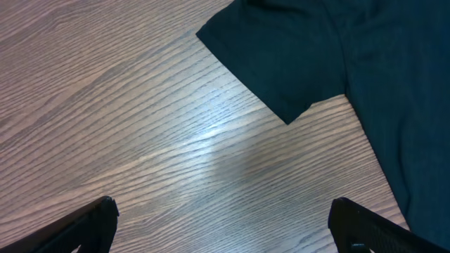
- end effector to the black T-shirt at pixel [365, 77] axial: 19.2 cm
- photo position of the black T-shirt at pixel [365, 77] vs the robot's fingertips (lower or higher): higher
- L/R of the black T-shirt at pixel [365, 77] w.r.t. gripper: right
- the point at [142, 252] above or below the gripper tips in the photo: below
